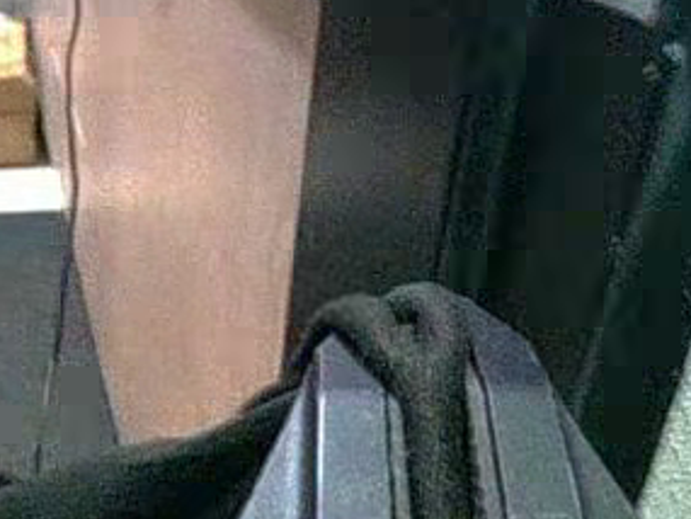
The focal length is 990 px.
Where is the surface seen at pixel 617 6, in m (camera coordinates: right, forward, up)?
(0.048, 0.175, 0.045)

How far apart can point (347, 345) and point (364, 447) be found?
15mm

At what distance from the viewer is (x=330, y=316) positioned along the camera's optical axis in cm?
9.9

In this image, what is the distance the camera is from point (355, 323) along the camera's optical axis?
0.310ft

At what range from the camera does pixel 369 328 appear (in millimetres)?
93

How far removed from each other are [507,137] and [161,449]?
0.104 meters

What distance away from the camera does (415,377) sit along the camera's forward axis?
0.285 ft

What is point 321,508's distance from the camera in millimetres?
75

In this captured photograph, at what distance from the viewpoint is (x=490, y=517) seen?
76 millimetres

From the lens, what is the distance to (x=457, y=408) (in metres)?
0.086

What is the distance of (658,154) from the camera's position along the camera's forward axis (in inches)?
7.12

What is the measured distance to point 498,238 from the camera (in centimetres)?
20.3

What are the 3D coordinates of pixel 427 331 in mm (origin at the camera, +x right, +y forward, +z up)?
(8, 93, -7)

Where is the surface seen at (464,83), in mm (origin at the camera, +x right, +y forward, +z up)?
(23, 191, 34)
